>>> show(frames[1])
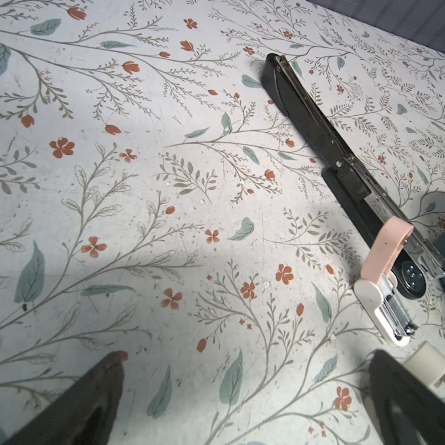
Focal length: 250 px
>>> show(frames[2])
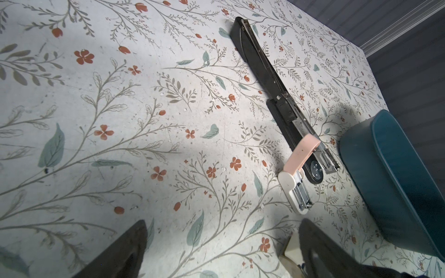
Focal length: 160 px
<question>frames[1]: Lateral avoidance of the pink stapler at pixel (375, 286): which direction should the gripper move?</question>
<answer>left</answer>
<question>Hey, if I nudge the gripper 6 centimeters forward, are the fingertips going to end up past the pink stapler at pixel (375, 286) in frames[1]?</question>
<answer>No</answer>
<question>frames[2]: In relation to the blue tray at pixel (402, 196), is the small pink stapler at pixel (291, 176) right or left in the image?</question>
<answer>left</answer>
